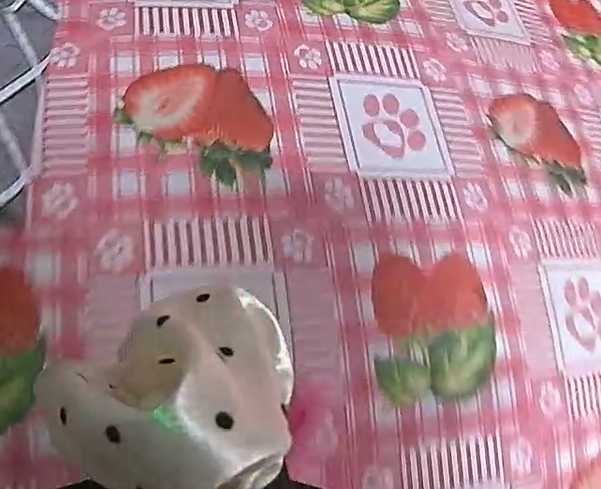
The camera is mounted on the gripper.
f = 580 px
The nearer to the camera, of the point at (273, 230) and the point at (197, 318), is the point at (197, 318).
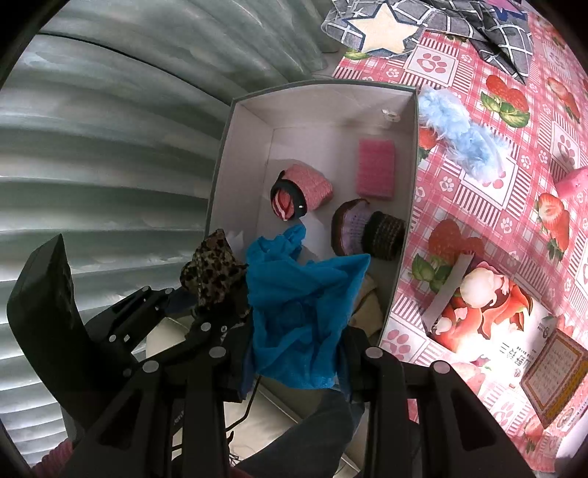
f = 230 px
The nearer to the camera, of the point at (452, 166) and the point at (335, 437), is the point at (452, 166).
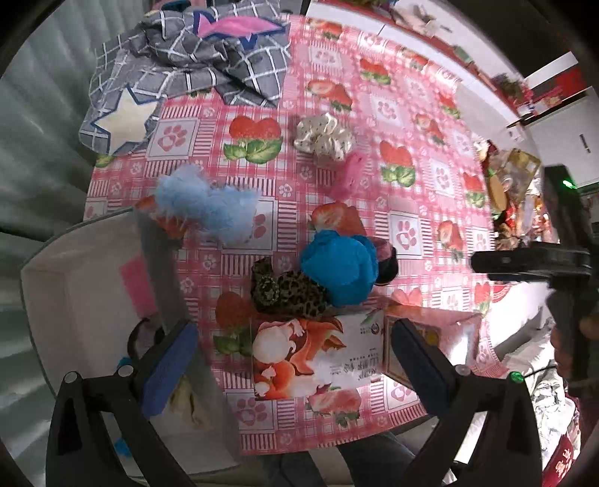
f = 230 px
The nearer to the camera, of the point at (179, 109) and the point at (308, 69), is the point at (179, 109).
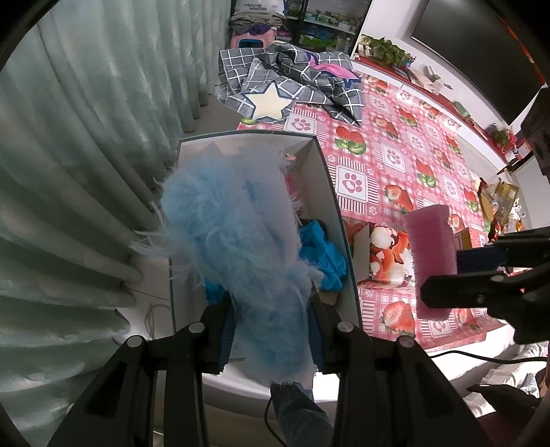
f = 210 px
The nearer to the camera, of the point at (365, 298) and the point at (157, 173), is the point at (365, 298).
